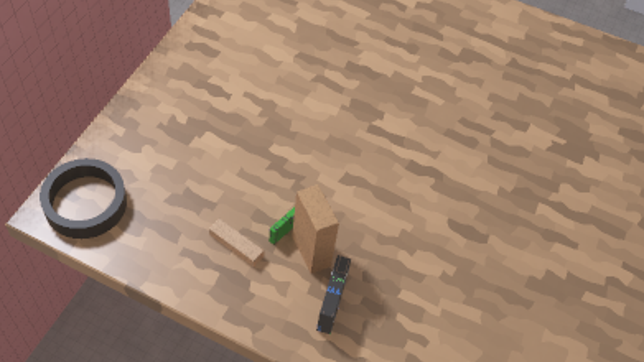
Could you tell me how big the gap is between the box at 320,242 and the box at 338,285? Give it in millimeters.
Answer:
around 9 mm
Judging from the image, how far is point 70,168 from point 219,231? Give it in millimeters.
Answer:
around 194 mm
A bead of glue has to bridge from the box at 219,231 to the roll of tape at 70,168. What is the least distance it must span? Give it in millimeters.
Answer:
around 104 mm
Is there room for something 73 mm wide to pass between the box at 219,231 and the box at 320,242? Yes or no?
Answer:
no
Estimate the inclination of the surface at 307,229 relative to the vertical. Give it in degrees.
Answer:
around 1°
